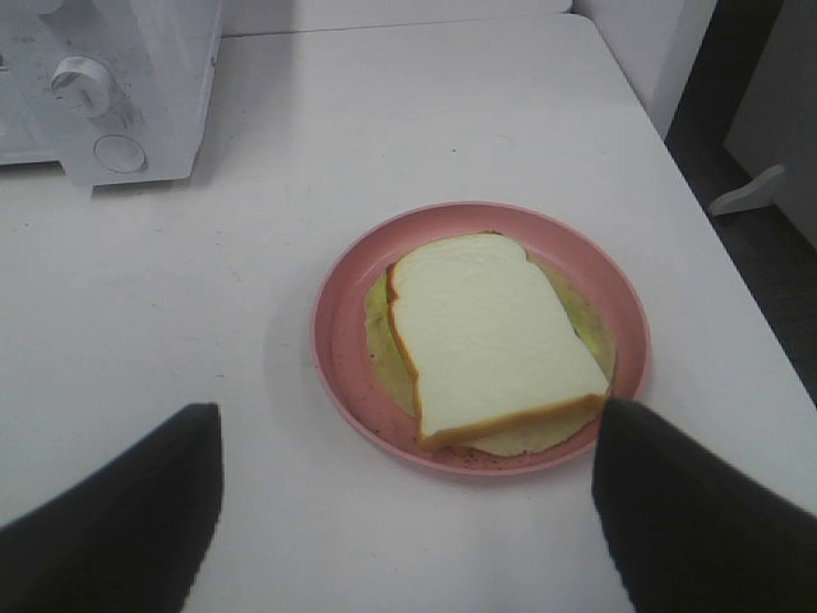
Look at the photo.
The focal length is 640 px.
**How far off are the gripper fingertips from the round button seen at 120,153?
A. 44.5 centimeters B. 86.2 centimeters C. 23.0 centimeters D. 167.0 centimeters**
A

**How far off are the gripper fingertips from the pink plate seen at 557,245?
A. 36.0 centimeters B. 20.0 centimeters**
A

